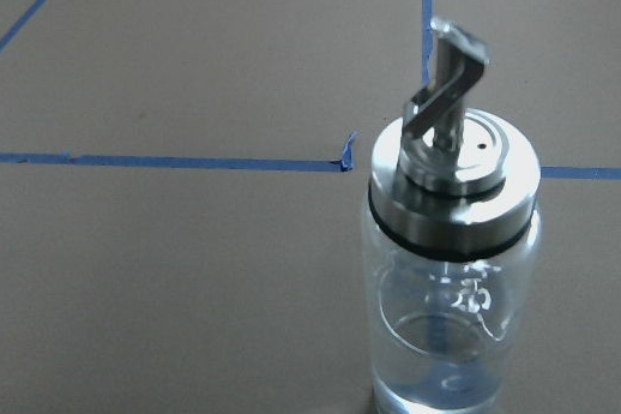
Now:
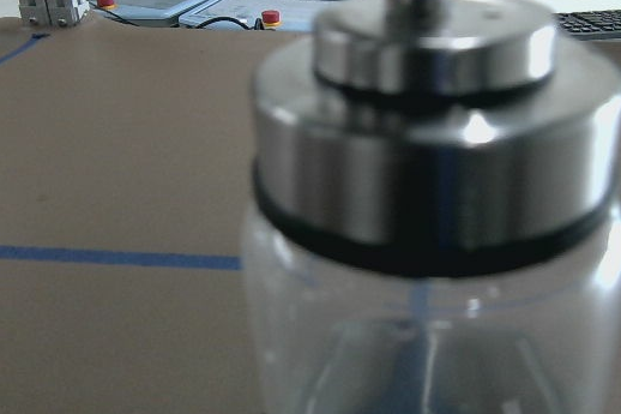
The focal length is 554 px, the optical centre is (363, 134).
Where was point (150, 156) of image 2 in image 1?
[216, 73]
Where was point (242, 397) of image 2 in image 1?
[313, 260]
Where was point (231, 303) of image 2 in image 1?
[298, 195]
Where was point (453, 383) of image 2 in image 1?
hidden
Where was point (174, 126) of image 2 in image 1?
[229, 42]
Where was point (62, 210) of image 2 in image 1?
[161, 125]
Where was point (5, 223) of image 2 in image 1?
[122, 137]
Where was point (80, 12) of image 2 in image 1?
out of view
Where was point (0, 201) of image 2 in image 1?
[112, 118]
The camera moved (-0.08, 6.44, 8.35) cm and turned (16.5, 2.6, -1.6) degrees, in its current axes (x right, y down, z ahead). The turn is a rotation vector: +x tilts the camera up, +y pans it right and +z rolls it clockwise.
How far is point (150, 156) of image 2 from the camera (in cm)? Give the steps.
Match in image 1: (216, 73)
Lens distortion: small
Corrected for the turn = (216, 73) rotated by (-16.5, -2.6, 1.6) degrees = (187, 230)
Parallax in y = 230 - 156 = 74 px
Pixels from centre = 230 - 134 = 96 px
Depth = (focal length * move down - pixels from centre * move ahead) / parallax = (554 * 6.44 - 96 * 8.35) / 74 = (3567.76 - 801.6) / 74 = 2766.16 / 74 = 37.4 cm
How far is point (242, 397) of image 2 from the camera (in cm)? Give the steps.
Match in image 1: (313, 260)
Lens distortion: small
Corrected for the turn = (313, 260) rotated by (-16.5, -2.6, 1.6) degrees = (274, 444)
Parallax in y = 444 - 397 = 47 px
Pixels from centre = 444 - 134 = 310 px
Depth = (focal length * move down - pixels from centre * move ahead) / parallax = (554 * 6.44 - 310 * 8.35) / 47 = (3567.76 - 2588.5) / 47 = 979.26 / 47 = 20.8 cm
